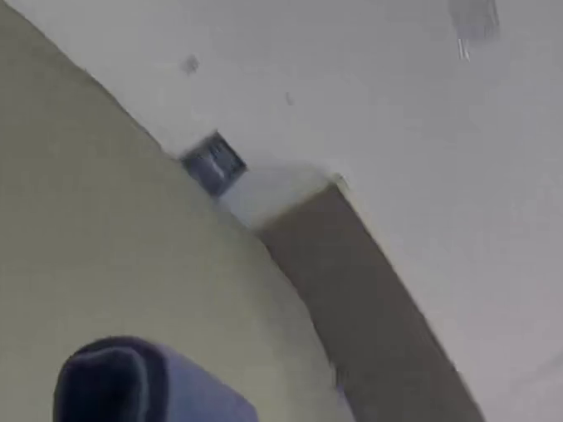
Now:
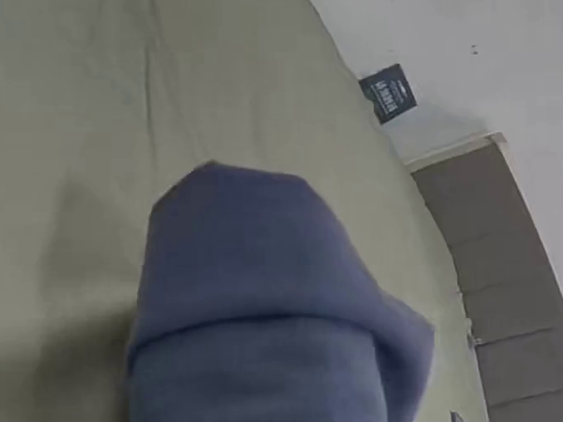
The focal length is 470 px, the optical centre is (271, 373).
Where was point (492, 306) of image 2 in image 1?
[354, 347]
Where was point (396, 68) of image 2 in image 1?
[216, 136]
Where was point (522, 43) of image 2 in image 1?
[335, 79]
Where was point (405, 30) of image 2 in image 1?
[216, 97]
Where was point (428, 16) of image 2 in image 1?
[231, 77]
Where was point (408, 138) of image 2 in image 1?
[245, 202]
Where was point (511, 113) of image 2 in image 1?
[342, 153]
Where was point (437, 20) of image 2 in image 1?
[241, 79]
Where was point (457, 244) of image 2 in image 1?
[309, 295]
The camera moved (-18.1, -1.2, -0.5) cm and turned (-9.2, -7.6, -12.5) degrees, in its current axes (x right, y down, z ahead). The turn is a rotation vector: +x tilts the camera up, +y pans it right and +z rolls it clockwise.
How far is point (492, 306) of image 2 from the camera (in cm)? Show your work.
Match in image 1: (354, 347)
Lens distortion: too large to triangulate
Depth ≈ 112.4 cm
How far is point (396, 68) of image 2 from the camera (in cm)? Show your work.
Match in image 1: (216, 136)
Lens distortion: too large to triangulate
Depth ≈ 107.5 cm
